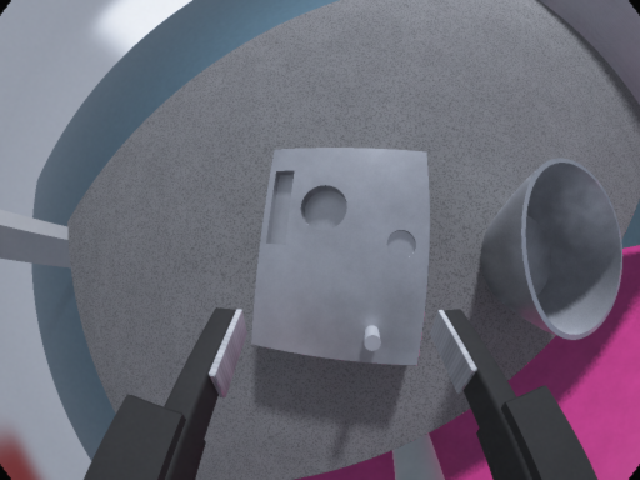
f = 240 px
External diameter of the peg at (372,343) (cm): 1.1
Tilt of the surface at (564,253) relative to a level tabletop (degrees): 76
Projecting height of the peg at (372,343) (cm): 3.2
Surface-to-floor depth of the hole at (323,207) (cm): 1.2
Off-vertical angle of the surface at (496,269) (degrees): 11
